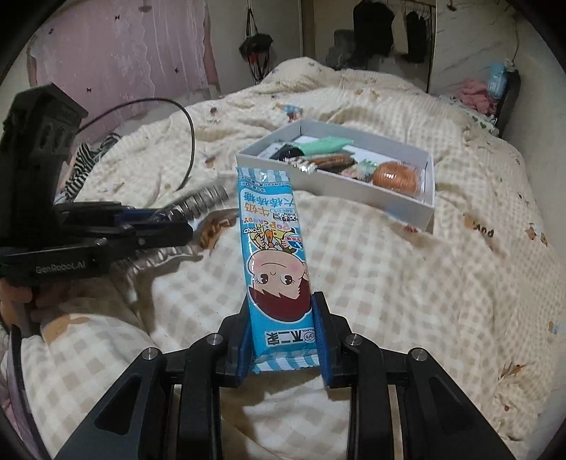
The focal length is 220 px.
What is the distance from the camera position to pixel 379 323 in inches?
4.54

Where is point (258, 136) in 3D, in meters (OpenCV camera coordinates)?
(-0.049, -0.198, 0.373)

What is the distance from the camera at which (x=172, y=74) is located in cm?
108.1

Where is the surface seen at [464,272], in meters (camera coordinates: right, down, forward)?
(0.210, 0.035, 0.191)

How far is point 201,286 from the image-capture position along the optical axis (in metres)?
0.134

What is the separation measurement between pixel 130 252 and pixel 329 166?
0.234 meters

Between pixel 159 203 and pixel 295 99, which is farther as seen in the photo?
pixel 295 99

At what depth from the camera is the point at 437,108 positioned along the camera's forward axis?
582mm

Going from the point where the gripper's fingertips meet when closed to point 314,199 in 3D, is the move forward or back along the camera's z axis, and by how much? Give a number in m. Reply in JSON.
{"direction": "forward", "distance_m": 0.058}

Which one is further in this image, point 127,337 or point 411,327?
point 411,327

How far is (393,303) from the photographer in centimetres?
12.3

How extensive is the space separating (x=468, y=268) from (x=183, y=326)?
0.286 metres

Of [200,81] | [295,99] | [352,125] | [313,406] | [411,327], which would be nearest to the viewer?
[313,406]

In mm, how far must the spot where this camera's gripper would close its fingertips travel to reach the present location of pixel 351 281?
45

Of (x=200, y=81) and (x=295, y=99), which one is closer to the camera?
(x=295, y=99)

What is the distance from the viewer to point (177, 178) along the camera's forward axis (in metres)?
0.278

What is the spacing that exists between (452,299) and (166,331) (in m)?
0.231

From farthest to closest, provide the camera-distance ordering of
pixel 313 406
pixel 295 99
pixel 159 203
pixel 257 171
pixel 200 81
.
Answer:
pixel 200 81
pixel 295 99
pixel 159 203
pixel 257 171
pixel 313 406

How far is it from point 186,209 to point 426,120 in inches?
17.66

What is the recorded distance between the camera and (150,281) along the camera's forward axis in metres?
0.133

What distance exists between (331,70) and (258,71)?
3.873 feet

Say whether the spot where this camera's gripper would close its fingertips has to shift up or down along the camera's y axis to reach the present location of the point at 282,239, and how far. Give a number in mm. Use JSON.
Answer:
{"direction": "up", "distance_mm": 38}

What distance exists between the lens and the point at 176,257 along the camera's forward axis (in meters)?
0.151

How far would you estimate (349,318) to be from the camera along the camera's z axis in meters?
0.118

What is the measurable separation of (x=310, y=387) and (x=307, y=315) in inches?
1.47

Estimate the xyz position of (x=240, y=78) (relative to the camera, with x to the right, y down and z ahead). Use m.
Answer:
(-0.416, -1.511, 1.560)

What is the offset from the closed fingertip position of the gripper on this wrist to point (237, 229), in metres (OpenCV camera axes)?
(-0.036, -0.046, 0.030)
